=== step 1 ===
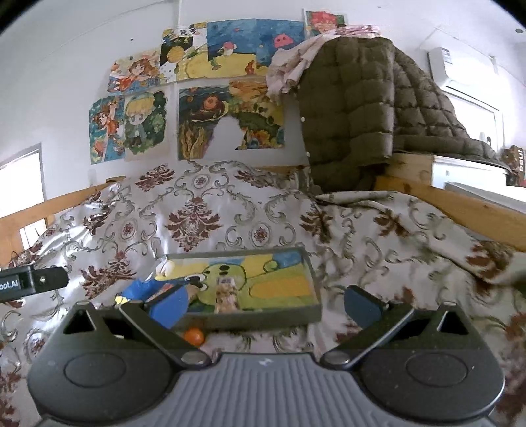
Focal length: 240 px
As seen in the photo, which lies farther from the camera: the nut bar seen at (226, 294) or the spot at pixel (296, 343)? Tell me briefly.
The nut bar seen at (226, 294) is further.

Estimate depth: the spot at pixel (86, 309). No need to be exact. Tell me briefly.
3 inches from the camera.

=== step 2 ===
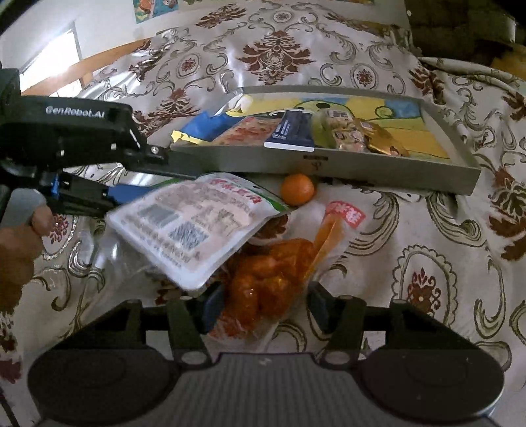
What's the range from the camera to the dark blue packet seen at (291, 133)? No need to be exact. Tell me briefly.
About 9 inches.

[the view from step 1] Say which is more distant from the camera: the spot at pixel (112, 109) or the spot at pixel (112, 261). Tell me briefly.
the spot at pixel (112, 109)

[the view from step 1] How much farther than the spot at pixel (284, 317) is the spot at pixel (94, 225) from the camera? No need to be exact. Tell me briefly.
Roughly 12 inches.

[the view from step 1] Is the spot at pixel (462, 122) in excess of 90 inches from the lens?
no

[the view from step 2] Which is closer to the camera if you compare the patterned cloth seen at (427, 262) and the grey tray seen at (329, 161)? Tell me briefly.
The patterned cloth is nearer.

